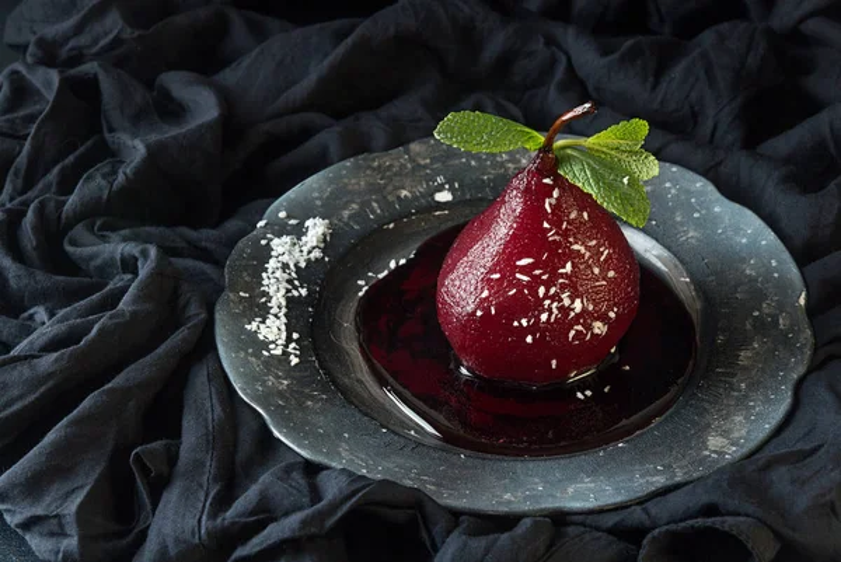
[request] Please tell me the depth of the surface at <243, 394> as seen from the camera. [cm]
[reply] About 81 cm.
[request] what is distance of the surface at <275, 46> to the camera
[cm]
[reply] The surface at <275, 46> sits about 101 cm away.
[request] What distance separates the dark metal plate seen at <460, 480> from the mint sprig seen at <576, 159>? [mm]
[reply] Best guess: 125 mm.
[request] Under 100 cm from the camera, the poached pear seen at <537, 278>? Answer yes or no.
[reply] yes
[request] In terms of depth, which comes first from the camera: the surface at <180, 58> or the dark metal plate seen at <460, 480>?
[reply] The dark metal plate seen at <460, 480> is nearer.
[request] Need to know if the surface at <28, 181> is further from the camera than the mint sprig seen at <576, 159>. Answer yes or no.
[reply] yes
